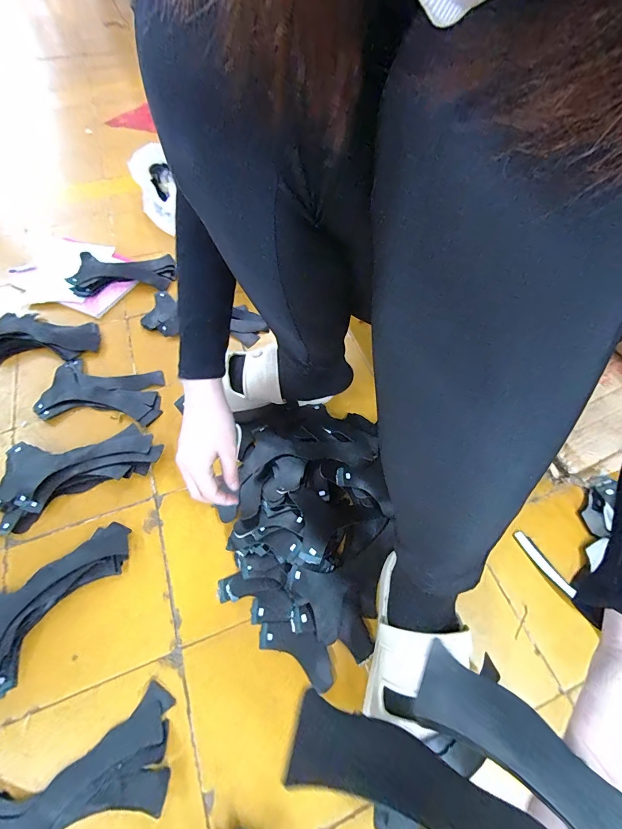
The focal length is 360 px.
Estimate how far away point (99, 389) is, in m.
0.61
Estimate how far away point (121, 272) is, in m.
0.74
